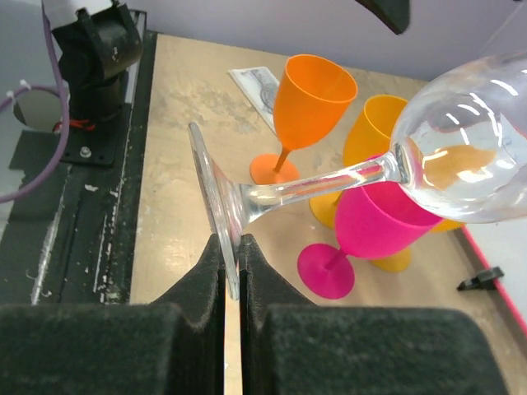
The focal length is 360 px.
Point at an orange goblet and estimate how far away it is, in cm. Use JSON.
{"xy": [298, 104], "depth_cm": 38.0}
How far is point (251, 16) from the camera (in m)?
0.693
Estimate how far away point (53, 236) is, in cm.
38.3
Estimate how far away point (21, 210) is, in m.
0.389
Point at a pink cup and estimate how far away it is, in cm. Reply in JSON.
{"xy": [381, 221], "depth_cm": 29.7}
